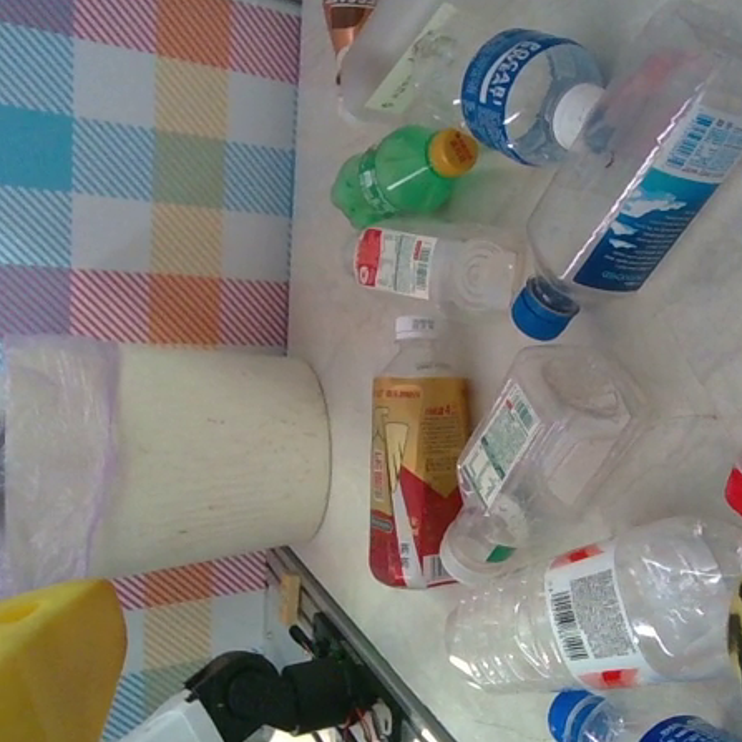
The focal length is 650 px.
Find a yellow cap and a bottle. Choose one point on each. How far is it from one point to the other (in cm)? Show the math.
Yellow cap: at (452, 148), depth: about 41.7 cm
Bottle: at (626, 611), depth: about 25.5 cm
Gap across the image: about 24.3 cm
Depth gap = 41.7 - 25.5 = 16.2 cm
Straight-line distance = sqrt(gap across the image^2 + depth gap^2) = sqrt(24.3^2 + 16.2^2) = 29.2 cm
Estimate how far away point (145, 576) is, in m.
0.841
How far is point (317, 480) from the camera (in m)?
0.690
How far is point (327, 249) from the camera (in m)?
0.715
